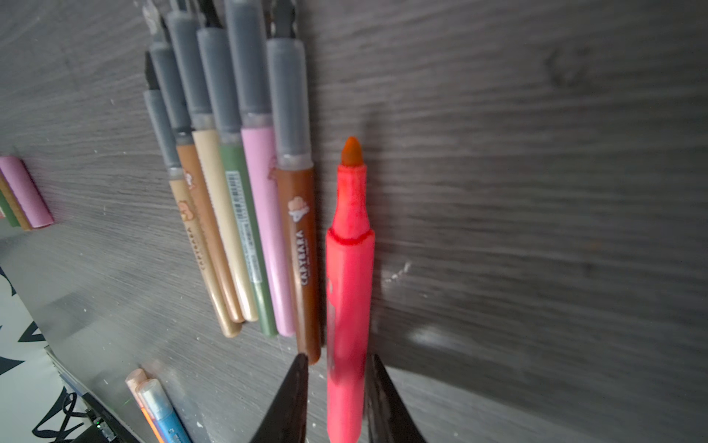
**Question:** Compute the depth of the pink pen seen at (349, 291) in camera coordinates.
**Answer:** 3.1 inches

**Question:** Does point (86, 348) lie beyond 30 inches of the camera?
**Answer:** No

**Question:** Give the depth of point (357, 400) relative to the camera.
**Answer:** 3.9 inches

